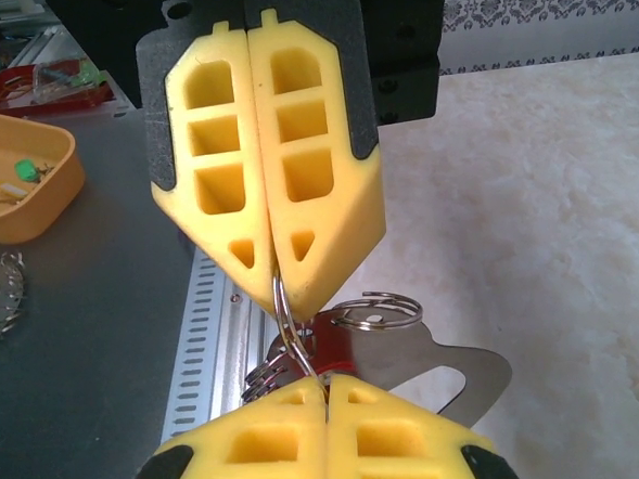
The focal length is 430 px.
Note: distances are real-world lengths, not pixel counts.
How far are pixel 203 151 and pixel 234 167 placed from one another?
0.035 feet

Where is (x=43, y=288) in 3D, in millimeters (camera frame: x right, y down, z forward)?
(-308, 55, 478)

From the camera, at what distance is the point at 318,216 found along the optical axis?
8.8cm

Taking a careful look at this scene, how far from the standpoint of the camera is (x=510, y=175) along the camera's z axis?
1.675ft

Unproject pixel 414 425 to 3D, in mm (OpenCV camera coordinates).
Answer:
(16, 30, 69)

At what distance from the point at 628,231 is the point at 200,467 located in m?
0.514

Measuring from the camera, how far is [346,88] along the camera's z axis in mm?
90

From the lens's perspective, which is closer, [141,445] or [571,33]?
[141,445]

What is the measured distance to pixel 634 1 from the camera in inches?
25.86

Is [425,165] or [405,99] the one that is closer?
[405,99]

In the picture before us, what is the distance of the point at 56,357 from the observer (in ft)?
1.383

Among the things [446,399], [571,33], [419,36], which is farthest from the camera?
[571,33]

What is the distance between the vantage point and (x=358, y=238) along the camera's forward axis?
0.095m

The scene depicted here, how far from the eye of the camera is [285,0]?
94 millimetres

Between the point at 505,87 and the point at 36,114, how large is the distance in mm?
757

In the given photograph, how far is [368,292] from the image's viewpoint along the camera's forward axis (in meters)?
0.399

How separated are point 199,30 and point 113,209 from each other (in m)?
0.510

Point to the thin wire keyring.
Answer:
[286,320]
